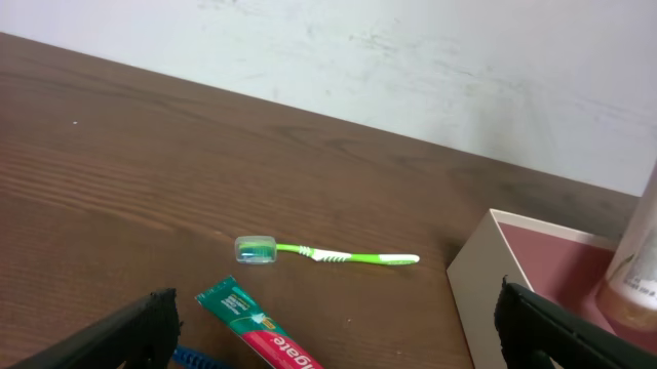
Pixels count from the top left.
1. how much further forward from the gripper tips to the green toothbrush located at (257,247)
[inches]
about 7.1 inches
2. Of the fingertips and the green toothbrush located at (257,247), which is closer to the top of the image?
the green toothbrush located at (257,247)
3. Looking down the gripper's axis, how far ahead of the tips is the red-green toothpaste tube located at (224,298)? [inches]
about 4.8 inches
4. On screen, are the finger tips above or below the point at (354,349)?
above
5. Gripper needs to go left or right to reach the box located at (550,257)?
right
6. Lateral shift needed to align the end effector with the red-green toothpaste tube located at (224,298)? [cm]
8.3 centimetres left
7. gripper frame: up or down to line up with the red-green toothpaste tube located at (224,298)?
down
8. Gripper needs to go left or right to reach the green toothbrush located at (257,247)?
left
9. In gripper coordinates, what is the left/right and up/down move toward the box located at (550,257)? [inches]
8.9 inches right and 5.7 inches down
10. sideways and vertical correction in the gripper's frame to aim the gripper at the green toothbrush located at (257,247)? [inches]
2.7 inches left and 4.5 inches down
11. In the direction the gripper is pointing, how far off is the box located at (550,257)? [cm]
about 20.3 centimetres
